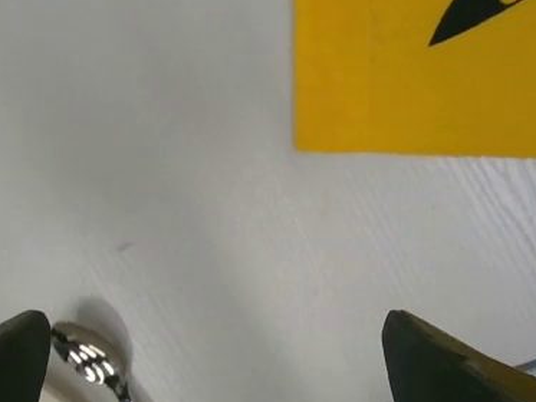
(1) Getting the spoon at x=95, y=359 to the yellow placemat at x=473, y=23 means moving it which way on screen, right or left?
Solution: Right.
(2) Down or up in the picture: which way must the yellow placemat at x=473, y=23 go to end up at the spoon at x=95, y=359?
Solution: Down.
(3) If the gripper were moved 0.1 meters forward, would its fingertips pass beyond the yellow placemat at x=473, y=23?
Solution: No.
